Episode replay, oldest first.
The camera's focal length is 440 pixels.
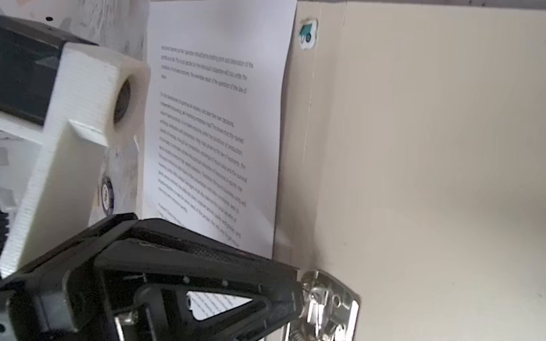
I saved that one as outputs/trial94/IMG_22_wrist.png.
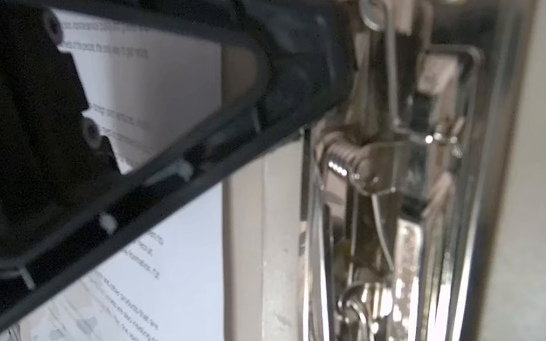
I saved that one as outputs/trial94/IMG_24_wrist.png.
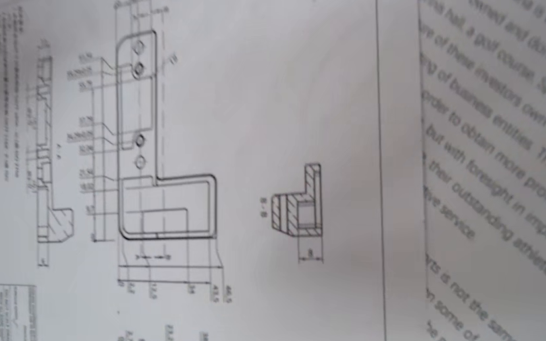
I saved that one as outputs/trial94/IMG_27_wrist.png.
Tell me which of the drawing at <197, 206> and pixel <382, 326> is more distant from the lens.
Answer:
The drawing at <197, 206>.
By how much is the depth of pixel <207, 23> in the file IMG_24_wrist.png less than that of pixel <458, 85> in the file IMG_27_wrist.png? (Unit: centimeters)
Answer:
4.2 cm.
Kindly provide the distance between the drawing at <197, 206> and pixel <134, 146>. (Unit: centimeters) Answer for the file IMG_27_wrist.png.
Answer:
3.7 cm.
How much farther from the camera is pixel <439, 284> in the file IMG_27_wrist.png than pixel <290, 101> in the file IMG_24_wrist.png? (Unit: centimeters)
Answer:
3.6 cm.
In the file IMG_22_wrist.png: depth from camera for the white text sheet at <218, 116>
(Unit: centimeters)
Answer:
28.3 cm.
